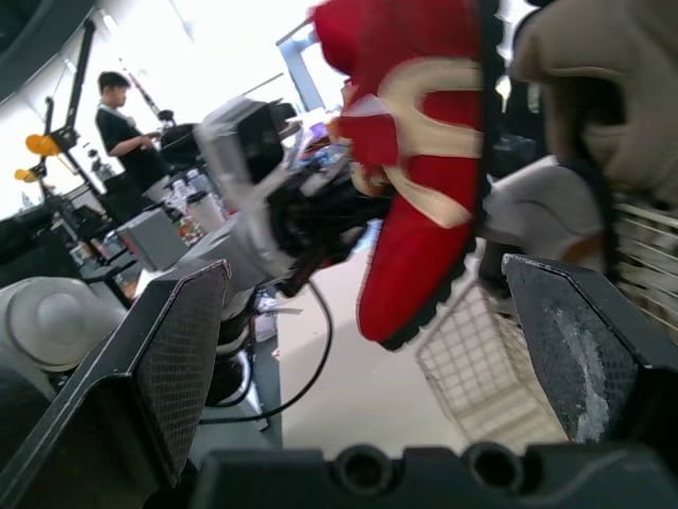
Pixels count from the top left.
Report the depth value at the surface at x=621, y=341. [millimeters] 62
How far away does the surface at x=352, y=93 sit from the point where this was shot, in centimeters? 19
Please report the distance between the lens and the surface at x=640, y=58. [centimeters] 17
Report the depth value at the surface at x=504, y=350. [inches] 15
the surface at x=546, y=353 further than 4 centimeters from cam yes
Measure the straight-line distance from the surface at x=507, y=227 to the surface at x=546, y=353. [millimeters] 141
